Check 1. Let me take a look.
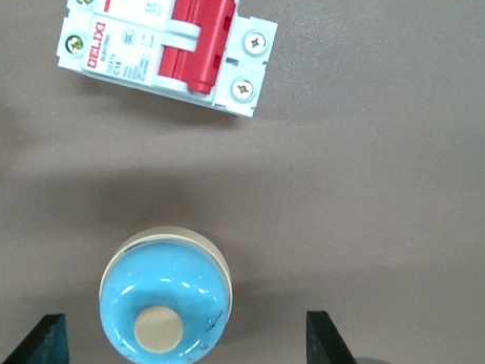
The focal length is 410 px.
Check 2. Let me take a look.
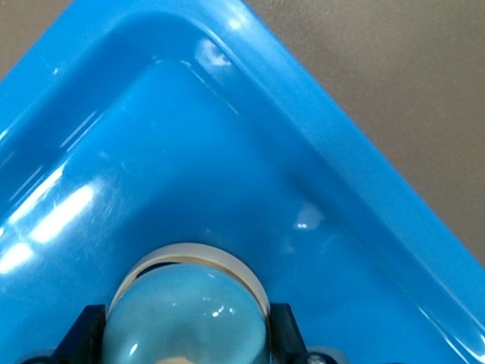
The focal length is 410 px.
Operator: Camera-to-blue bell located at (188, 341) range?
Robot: About 4.7 inches
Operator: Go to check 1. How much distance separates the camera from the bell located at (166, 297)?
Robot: About 6.6 inches
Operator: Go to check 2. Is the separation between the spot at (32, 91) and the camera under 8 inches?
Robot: Yes
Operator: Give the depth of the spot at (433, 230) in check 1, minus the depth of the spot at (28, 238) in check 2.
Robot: 2.3 inches
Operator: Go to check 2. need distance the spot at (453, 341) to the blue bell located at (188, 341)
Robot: About 4.4 inches
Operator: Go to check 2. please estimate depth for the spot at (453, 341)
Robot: About 6.6 inches
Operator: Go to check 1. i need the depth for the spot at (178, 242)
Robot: About 7.2 inches
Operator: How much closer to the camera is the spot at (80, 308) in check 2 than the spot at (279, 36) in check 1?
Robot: 1.2 inches
